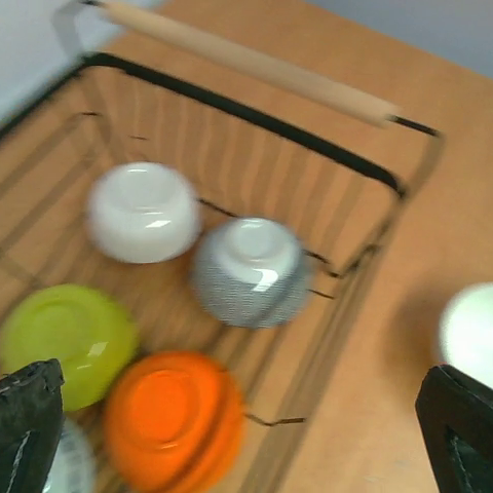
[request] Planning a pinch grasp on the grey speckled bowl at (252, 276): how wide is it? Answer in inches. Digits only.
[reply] 4.4
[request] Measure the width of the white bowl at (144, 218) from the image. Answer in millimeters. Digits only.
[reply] 105
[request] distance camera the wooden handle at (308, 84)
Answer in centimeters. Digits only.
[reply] 28.7
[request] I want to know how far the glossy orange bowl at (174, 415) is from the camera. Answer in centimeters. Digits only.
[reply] 28.9
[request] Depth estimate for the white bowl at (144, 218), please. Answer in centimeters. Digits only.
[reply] 36.9
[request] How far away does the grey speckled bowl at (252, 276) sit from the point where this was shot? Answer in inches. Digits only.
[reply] 13.3
